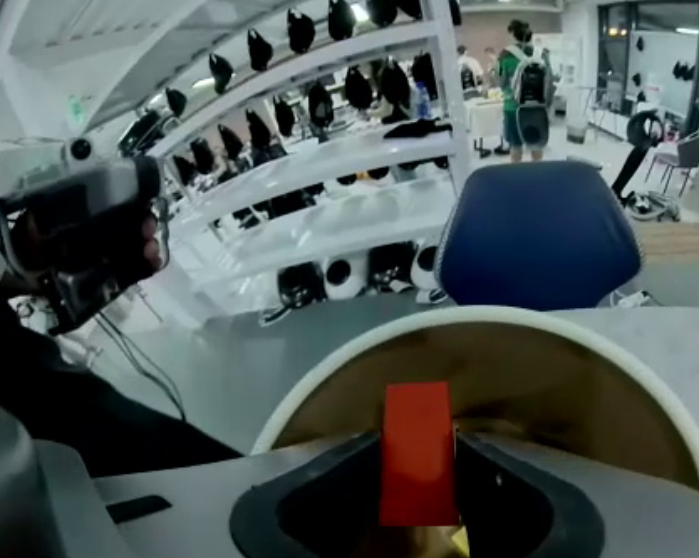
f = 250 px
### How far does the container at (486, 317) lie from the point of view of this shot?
0.3 feet

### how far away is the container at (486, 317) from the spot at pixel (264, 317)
5.7 feet

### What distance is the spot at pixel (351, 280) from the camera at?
5.1 feet

